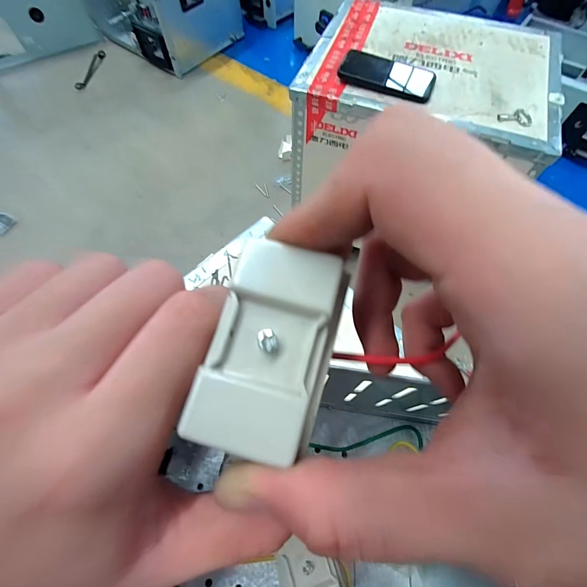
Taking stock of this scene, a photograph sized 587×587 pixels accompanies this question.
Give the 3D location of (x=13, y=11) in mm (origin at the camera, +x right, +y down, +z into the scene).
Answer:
(-1186, -1193, 1320)

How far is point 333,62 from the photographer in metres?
0.59

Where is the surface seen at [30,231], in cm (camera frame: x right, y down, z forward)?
(-99.3, -23.5, 117.7)

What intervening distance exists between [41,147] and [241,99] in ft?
2.70

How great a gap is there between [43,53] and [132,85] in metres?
0.53

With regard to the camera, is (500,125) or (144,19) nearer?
(500,125)

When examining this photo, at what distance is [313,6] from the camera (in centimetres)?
128.4

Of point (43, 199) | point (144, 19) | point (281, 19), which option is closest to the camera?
point (43, 199)

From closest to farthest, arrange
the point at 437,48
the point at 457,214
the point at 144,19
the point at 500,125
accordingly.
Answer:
the point at 457,214
the point at 500,125
the point at 437,48
the point at 144,19

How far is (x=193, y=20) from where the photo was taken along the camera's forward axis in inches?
51.27

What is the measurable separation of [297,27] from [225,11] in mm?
326

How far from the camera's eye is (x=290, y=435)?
0.08 m

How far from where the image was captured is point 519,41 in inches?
24.39

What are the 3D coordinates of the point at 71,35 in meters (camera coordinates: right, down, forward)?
(-1.037, -1.208, 1.459)

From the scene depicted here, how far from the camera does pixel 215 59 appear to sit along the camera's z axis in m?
1.46

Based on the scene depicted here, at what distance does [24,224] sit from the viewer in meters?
1.19

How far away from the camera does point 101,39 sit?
150.5 cm

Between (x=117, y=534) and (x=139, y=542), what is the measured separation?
0.40 inches

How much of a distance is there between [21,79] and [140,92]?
558 millimetres

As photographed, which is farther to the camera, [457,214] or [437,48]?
[437,48]

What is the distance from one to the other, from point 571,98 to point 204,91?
134.0cm

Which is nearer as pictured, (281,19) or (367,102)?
(367,102)

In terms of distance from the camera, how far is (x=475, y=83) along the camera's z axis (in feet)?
1.82
